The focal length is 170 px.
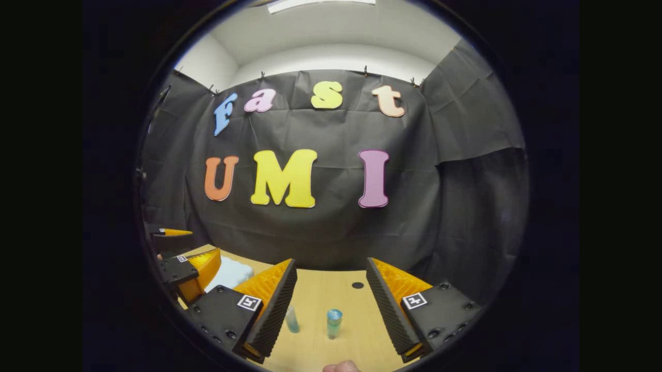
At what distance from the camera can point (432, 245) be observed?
798 millimetres

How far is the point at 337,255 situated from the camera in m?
0.749

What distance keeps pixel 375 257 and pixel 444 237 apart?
1.426 ft

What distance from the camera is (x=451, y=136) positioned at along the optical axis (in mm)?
714

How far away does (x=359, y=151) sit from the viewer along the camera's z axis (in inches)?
30.42

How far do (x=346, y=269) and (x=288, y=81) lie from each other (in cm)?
135.2

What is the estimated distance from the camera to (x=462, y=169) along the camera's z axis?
26.42 inches

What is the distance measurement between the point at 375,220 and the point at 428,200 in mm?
343

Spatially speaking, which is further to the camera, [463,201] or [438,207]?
[438,207]

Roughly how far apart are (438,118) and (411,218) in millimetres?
748

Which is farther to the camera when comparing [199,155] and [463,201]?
[199,155]

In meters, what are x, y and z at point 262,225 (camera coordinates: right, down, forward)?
(-0.353, 0.211, 0.759)

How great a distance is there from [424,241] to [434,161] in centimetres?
53.7

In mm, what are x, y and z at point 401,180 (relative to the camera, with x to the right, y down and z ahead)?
(361, -53, 797)

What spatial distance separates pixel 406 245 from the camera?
30.32 inches

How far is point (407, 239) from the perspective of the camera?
30.38 inches

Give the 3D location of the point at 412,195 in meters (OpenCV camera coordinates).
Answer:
(0.429, 0.037, 0.799)

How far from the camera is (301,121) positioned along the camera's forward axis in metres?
0.812

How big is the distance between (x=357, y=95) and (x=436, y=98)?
570 mm

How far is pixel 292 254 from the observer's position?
0.752 m
